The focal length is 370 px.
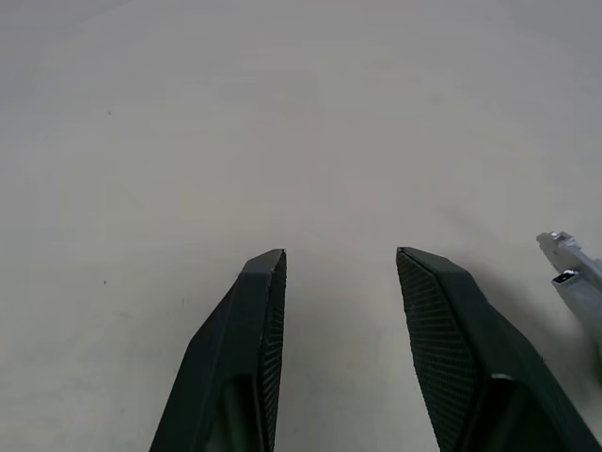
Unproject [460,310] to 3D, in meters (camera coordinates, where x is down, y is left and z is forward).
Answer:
(0.015, -0.029, 0.066)

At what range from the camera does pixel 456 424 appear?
66 mm

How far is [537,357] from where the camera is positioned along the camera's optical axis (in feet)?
0.201

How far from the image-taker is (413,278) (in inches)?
3.45

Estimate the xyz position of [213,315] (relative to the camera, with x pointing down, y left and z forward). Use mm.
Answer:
(17, 17, 72)

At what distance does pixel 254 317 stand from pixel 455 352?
0.036m

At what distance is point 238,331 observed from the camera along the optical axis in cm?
6.5

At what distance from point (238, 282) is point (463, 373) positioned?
4.5cm

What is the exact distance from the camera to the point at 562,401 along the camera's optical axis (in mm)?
58

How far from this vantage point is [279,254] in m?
0.093

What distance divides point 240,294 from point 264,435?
0.026m

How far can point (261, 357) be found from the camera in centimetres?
6.2

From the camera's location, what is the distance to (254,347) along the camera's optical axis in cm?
6.2

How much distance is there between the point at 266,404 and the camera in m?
0.063

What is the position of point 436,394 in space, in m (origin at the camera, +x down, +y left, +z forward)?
(0.034, -0.028, 0.074)
